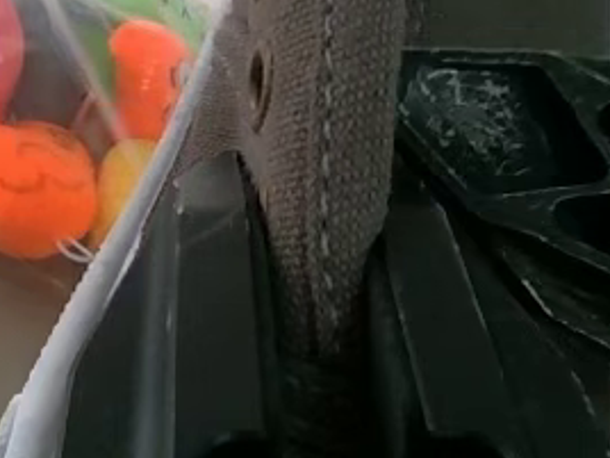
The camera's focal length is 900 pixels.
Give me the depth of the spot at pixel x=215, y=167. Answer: about 3.2 in
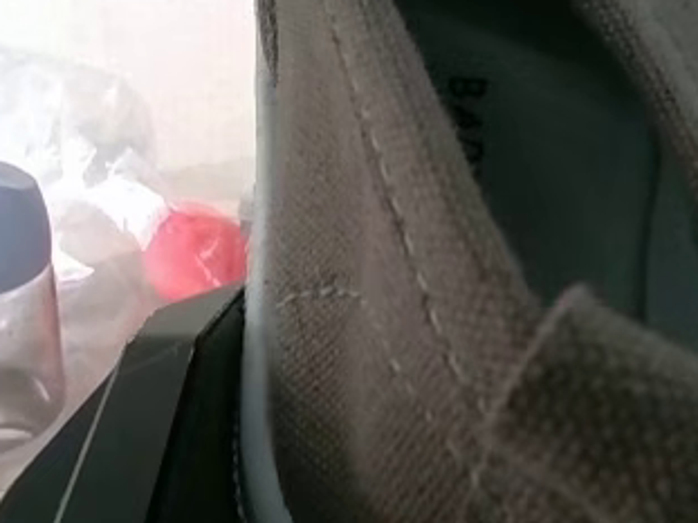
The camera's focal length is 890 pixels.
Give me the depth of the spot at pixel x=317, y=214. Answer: about 2.9 in
